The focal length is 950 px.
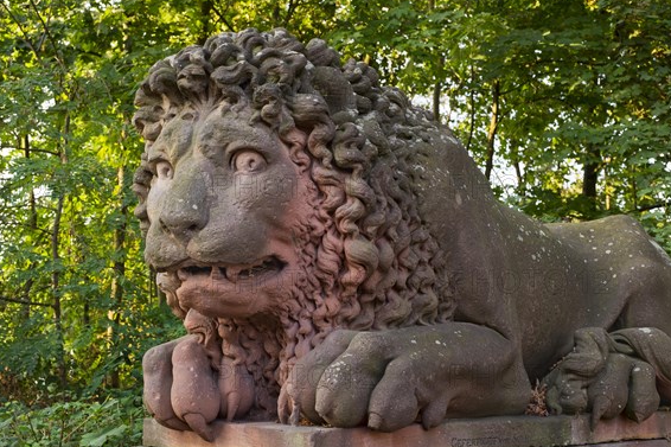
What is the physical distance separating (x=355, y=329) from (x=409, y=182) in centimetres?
64

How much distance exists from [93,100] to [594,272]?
5858 millimetres

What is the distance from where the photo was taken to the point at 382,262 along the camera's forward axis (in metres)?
3.54

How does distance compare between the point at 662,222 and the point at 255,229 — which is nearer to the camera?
the point at 255,229

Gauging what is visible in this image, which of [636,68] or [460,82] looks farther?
[460,82]

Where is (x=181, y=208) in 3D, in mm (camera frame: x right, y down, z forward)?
(-533, -54, 3285)

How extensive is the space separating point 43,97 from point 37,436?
3.73 m

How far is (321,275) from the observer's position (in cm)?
351

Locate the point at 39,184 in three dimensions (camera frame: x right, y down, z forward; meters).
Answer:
(-2.56, -0.34, 8.18)

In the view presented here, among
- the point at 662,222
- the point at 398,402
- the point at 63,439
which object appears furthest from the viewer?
the point at 662,222

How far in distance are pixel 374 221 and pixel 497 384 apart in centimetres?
85

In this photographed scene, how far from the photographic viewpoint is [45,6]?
9220mm

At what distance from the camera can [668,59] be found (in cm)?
913

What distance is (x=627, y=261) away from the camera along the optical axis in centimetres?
468

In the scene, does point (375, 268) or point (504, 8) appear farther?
point (504, 8)

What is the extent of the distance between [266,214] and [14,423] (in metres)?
3.59

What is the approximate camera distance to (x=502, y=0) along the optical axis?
35.1 ft

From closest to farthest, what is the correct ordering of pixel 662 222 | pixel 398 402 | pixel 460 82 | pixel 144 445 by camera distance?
pixel 398 402, pixel 144 445, pixel 662 222, pixel 460 82

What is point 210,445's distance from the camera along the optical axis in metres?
3.62

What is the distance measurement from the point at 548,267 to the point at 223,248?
1.74m

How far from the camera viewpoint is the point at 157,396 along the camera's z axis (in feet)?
12.0

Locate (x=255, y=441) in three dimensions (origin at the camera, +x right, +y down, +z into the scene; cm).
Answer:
(-29, 78, 341)

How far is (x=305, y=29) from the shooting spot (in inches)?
435
